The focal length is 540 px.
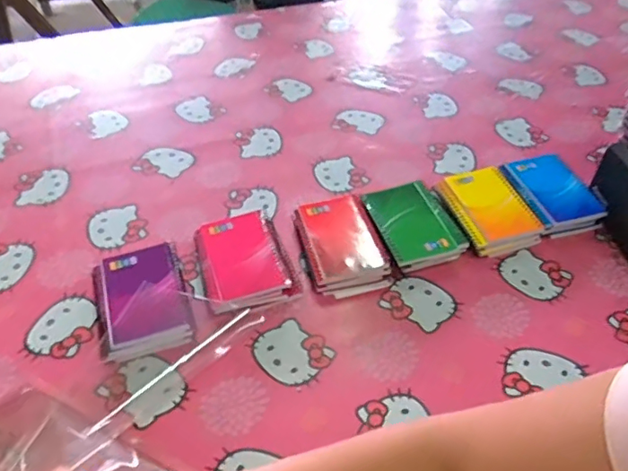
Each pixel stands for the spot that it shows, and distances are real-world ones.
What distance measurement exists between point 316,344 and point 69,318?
28.4 centimetres

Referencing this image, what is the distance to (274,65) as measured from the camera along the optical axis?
1.05 metres

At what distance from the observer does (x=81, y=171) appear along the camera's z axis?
2.695 ft

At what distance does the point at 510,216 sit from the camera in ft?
2.28

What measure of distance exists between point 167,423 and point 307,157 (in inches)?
17.64

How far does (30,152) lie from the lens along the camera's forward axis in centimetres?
85.7

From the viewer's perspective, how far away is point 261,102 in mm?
945

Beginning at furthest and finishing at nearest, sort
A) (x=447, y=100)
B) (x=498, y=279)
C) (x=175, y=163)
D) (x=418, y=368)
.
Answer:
(x=447, y=100), (x=175, y=163), (x=498, y=279), (x=418, y=368)

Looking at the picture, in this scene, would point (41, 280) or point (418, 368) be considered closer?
point (418, 368)

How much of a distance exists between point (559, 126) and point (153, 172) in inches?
25.74

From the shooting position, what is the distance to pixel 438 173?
80.9cm

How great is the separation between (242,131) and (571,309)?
55.7 cm

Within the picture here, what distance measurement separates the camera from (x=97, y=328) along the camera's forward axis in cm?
61.4

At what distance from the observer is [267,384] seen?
56.6 cm

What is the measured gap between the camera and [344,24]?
117.0cm

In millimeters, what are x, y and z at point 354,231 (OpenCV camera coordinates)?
(52, -4, 682)

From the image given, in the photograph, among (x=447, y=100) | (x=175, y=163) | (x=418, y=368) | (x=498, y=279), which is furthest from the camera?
(x=447, y=100)

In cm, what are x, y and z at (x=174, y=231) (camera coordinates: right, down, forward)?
(-18.2, -0.5, 72.5)

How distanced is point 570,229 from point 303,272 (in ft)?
1.19

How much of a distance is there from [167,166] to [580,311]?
602mm

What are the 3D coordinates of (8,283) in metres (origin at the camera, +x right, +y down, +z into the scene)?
(-0.367, 0.058, 0.673)

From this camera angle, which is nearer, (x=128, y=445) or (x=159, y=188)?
(x=128, y=445)

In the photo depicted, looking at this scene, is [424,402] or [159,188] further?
[159,188]
